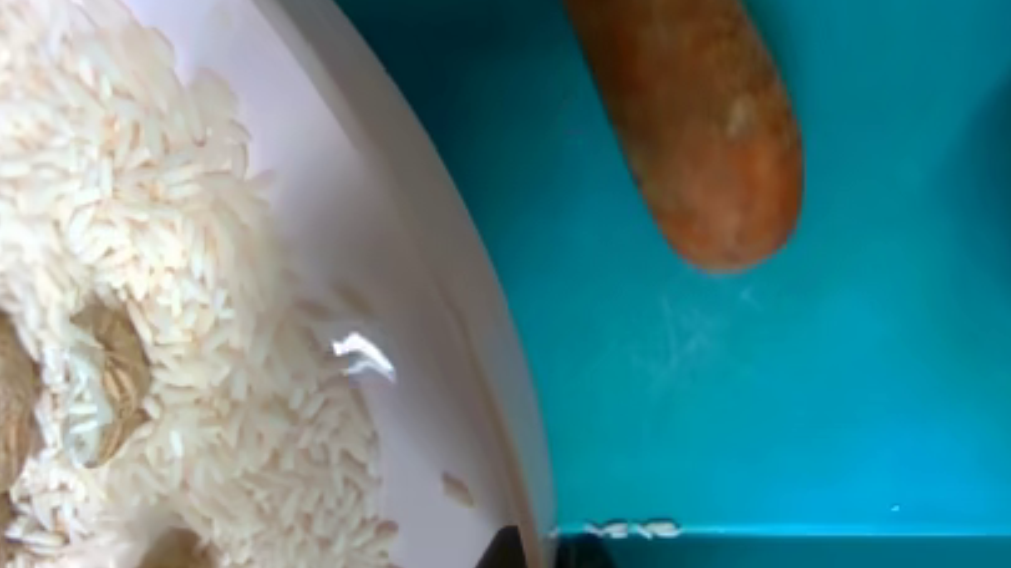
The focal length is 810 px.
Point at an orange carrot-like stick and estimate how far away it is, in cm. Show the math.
Pixel: (661, 61)
Opposite edges: (589, 63), (738, 1)
Size in pixels = √((738 − 589)² + (63 − 1)²) = 161 px
Actual size ≈ 2.4 cm
Distance = focal length × actual size / size in pixels = 810 × 2.4 / 161 = 12.1 cm
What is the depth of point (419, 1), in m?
0.146
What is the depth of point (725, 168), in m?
0.121
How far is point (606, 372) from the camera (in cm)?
17.6
